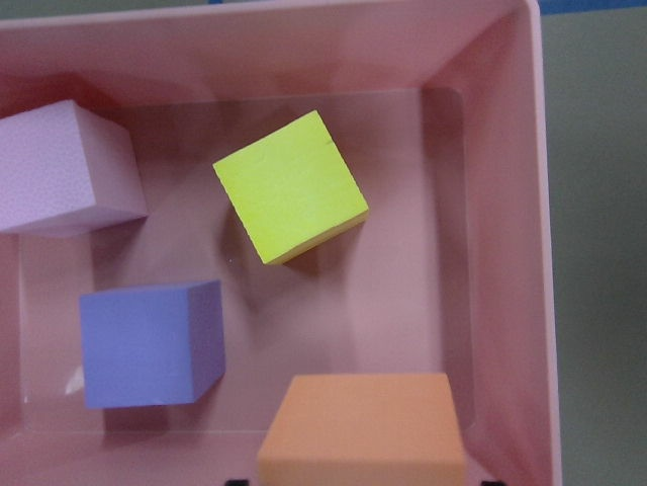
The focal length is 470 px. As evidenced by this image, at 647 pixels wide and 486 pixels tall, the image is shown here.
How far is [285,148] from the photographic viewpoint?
9.59 inches

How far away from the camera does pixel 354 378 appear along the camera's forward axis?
0.584 ft

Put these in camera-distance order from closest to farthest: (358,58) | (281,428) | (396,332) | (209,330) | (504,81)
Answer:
(281,428)
(504,81)
(358,58)
(209,330)
(396,332)

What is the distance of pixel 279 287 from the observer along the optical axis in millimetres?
302

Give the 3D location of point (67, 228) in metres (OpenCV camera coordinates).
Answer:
(-0.157, -0.008, 0.285)

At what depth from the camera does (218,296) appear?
0.298 m

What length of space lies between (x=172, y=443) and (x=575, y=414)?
0.830 ft

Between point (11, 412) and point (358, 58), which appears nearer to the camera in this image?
point (358, 58)

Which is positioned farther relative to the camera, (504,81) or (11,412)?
(11,412)

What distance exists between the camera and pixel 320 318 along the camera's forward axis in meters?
0.300

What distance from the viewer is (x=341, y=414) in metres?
0.155

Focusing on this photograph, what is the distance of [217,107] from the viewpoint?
307 mm

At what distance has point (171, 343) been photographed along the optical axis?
0.244 metres

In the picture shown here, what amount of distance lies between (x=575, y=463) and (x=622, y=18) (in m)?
0.282

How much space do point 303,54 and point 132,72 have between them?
0.098 metres

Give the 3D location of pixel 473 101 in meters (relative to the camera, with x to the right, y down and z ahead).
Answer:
(0.090, -0.084, 0.279)

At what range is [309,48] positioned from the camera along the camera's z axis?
0.243m

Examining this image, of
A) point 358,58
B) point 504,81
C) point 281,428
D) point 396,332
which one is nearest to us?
point 281,428

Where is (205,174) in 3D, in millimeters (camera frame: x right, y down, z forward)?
(-77, -44, 306)

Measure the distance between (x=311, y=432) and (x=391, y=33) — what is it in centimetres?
18.8

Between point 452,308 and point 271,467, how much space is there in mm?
189

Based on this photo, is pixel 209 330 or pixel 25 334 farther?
pixel 25 334

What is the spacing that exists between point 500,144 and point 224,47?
15.1cm
